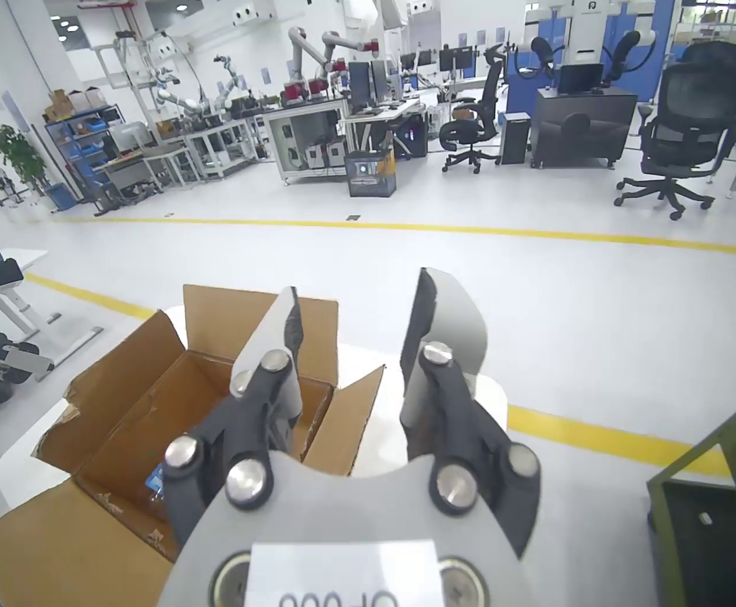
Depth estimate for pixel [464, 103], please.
2.91 meters.

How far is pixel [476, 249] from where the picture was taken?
1.97 meters.

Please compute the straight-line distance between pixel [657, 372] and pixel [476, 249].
1.18 meters.

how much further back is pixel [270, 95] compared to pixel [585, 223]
2.58 meters.

